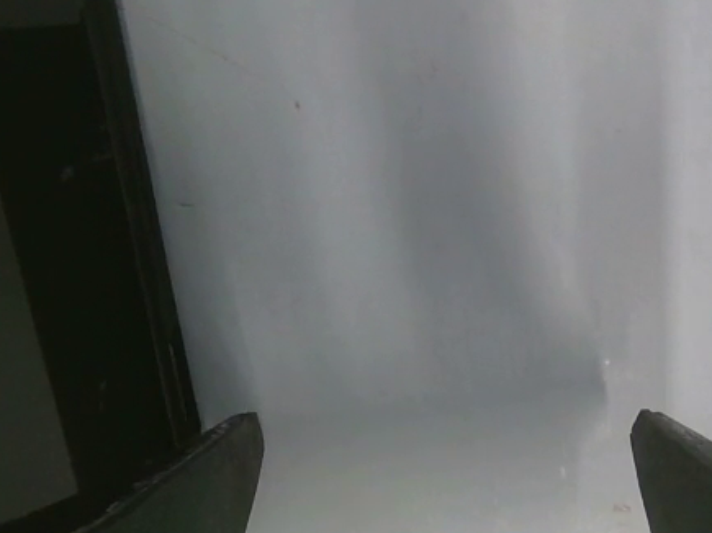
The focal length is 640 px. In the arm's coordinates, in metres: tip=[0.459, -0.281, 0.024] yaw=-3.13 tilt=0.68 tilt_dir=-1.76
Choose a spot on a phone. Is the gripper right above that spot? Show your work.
Phone: at (22, 268)
Spot straight below the gripper: (439, 404)
Offset right in the image ≈ -0.087 m
Offset up in the image ≈ 0.037 m
Image right, in the arm's axes = (cos(yaw), sin(yaw)) = (cos(-3.13), sin(-3.13)) = (-1.000, -0.012)
Image up, in the arm's axes = (-sin(yaw), cos(yaw)) = (0.012, -1.000)
Move = offset right · image right + offset up · image up = -0.087 · (-1.000, -0.012) + 0.037 · (0.012, -1.000) = (0.087, -0.036) m
Target = tip + move = (0.459, -0.281) + (0.087, -0.036) = (0.546, -0.317) m
Distance to move = √(0.087² + (-0.036)²) = 0.094 m
Lined up (within 0.02 m)? 0.094 ≥ 0.02, so no
